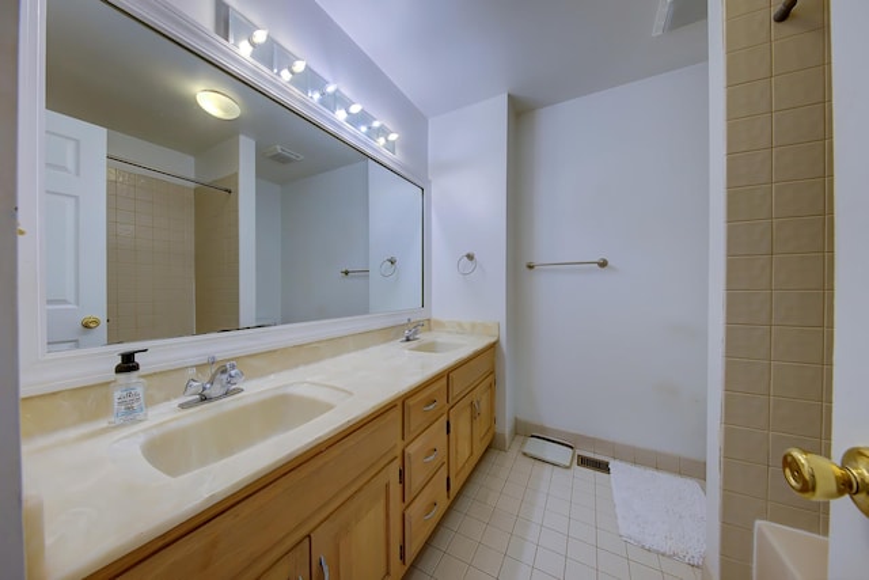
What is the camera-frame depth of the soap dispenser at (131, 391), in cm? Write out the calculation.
Edge pixels: (130, 349), (129, 423)
Actual size parallel to the image plane ≈ 18.1 cm
Size in pixels = √((130 - 129)² + (423 - 349)²) = 74 px
Focal length ≈ 280 px
Depth = focal length × actual size / size in pixels = 280 × 18.1 / 74 = 68.5 cm
